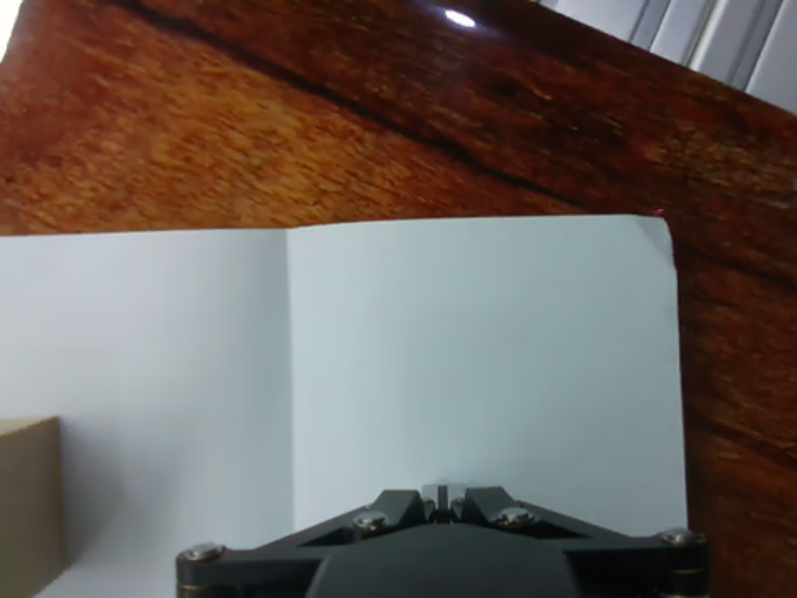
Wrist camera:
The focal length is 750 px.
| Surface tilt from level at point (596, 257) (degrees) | 1 |
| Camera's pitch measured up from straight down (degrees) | 4 |
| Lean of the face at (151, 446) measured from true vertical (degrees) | 89 |
